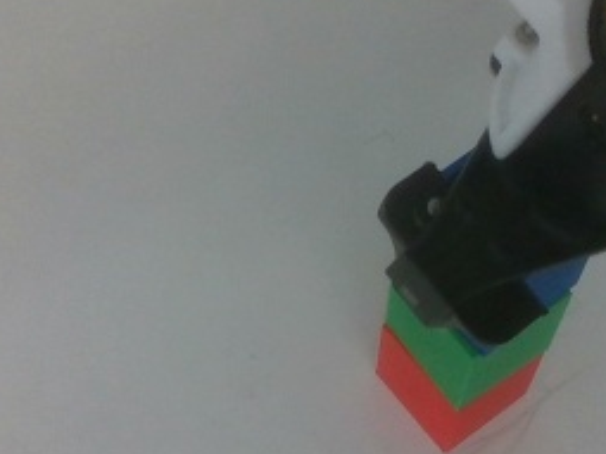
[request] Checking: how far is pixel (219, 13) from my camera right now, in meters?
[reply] Approximately 0.65 meters.
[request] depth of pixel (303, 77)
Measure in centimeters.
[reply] Estimated at 62 centimeters.
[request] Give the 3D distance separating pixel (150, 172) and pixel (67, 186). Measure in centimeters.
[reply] My estimate is 4 centimeters.
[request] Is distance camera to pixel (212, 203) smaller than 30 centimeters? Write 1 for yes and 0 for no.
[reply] 0
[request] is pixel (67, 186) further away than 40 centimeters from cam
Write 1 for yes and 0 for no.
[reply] 1
